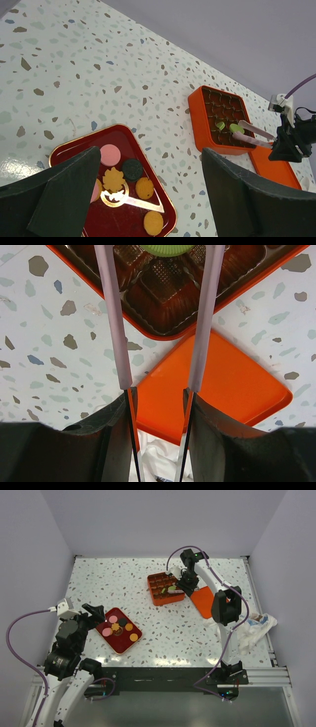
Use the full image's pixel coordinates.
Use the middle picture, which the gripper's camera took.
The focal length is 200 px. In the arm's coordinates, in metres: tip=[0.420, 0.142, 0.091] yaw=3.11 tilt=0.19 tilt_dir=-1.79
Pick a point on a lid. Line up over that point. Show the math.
Lid: at (222, 388)
Where the gripper would land: (158, 336)
Error right in the image ≈ 0.085 m
Error up in the image ≈ -0.078 m
Image right, in the arm's axes = (cos(yaw), sin(yaw)) = (cos(3.11), sin(3.11)) = (-1.000, 0.032)
Image up, in the arm's axes = (-sin(yaw), cos(yaw)) = (-0.032, -1.000)
Move = error right × image right + error up × image up = 0.085 × (-1.000, 0.032) + (-0.078) × (-0.032, -1.000) = (-0.083, 0.081) m
New position = tip + move = (0.420, 0.142) + (-0.083, 0.081) = (0.337, 0.223) m
Length of the move = √((-0.083)² + 0.081²) = 0.116 m
Lined up before moving (within 0.02 m)? 0.116 ≥ 0.02, so no
